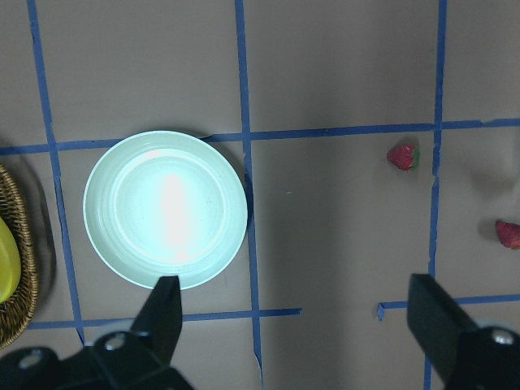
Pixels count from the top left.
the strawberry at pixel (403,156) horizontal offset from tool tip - Right: 14 cm
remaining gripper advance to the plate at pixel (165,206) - 31 cm
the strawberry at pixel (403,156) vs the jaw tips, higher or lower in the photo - Higher
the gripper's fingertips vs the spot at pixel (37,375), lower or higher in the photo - Higher
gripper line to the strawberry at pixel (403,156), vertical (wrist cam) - Up: 2 cm
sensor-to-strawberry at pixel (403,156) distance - 45 cm
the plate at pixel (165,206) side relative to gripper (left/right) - Left
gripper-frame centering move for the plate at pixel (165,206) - Left: 15 cm; down: 4 cm
